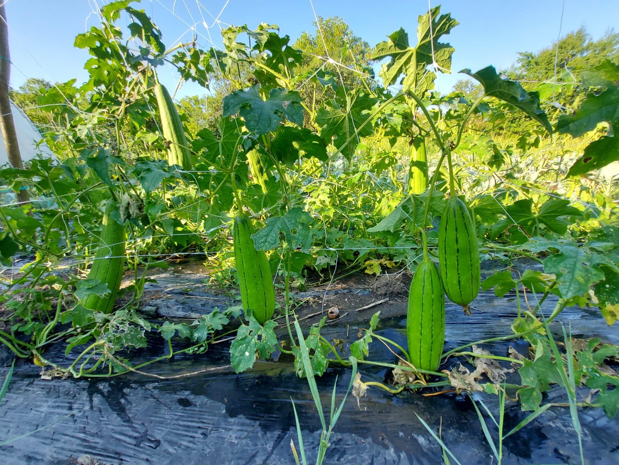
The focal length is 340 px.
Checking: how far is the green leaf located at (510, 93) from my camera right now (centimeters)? 64.7
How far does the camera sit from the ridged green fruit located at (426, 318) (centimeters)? 74.5
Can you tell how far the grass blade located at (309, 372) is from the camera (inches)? 24.8
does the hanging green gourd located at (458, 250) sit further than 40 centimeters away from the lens Yes
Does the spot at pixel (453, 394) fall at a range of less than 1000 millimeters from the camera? Yes
